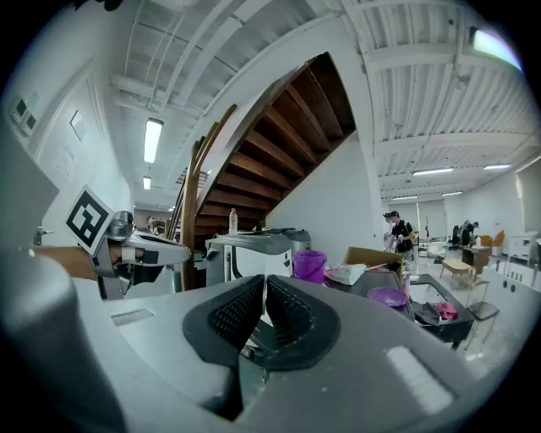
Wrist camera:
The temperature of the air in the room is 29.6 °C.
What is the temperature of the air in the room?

29.6 °C

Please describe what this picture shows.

The picture shows a wide-angle view past a gripper with dark jaws into a white-walled indoor workspace, with a wooden staircase overhead, a black-and-white square marker on the left, purple containers among other items on the right, and people in the background.

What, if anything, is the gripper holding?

The gripper is not holding anything.

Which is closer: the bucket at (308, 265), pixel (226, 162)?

the bucket at (308, 265)

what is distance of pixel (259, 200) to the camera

about 2.073 m

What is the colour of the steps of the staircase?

The steps of the staircase are brown.

